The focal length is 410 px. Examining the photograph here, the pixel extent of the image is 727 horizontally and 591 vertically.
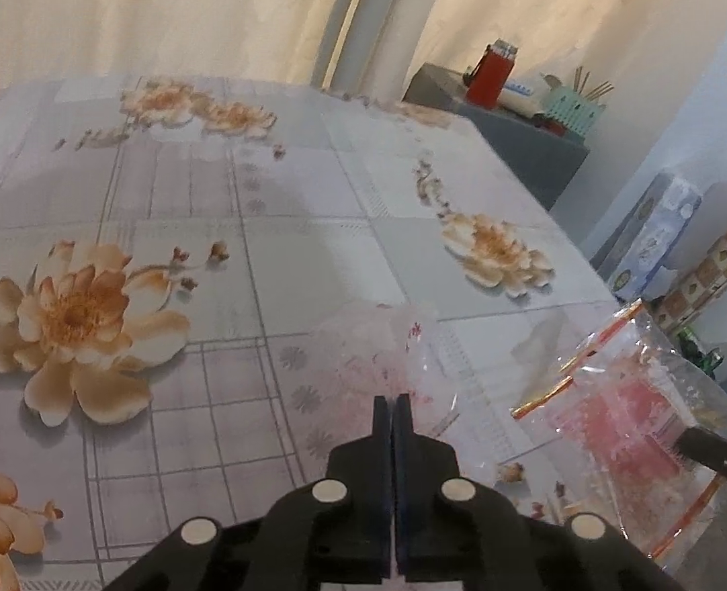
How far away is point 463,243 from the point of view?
0.339m

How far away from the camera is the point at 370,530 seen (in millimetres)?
68

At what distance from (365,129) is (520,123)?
29.77 inches

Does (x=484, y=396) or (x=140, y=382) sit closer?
(x=140, y=382)

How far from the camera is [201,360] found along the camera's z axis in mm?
196

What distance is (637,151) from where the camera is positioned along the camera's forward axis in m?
1.094

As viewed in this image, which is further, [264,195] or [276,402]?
[264,195]

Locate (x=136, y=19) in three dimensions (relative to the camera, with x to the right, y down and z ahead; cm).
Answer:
(-51.5, -62.1, 66.8)

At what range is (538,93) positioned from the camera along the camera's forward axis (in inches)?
43.23

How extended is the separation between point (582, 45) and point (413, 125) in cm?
118.1

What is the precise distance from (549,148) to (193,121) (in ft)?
3.455

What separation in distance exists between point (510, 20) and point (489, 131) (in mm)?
455

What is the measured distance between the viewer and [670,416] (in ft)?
0.674

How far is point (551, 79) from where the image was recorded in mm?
1047

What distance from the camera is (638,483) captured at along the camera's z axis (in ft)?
0.655

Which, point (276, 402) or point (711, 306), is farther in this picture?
point (711, 306)

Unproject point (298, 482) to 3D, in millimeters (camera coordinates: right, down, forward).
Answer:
(-30, 83, 171)

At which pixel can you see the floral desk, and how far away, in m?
(183, 236), 0.248 m

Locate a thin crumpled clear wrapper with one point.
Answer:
[384,360]
